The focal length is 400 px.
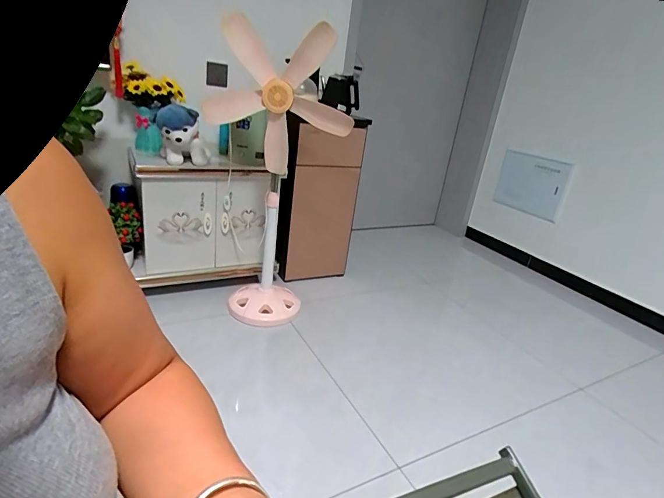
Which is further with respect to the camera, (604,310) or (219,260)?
(604,310)

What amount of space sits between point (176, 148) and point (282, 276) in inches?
26.84

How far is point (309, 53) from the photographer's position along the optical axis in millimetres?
1199

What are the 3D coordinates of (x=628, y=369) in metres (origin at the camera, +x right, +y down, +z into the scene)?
(1.276, 0.520, 1.723)

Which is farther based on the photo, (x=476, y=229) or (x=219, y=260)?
(x=476, y=229)

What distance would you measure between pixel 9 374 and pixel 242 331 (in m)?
1.379

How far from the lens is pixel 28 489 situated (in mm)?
204

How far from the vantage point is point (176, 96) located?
1.462 m

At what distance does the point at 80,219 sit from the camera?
266 millimetres

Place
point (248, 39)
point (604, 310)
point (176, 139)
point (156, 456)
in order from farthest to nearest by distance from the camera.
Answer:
point (604, 310) → point (176, 139) → point (248, 39) → point (156, 456)

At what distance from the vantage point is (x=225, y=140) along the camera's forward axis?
61.04 inches

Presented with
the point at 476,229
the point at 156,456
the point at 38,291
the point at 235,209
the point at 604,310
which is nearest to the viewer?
the point at 38,291

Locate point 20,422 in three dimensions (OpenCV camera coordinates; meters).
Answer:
(-0.169, 0.094, 0.218)

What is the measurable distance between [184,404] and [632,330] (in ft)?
7.258

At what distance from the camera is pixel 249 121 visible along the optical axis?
1437 millimetres

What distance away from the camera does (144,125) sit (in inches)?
57.95

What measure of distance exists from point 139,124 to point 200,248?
0.502 meters

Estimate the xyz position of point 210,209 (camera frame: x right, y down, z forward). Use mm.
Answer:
(-446, -146, 1471)

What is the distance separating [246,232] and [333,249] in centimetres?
49.9

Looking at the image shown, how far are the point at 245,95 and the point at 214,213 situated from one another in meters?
0.489

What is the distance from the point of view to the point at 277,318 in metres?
1.468

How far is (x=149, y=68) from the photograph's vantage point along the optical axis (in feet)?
4.597

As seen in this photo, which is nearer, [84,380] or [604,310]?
[84,380]
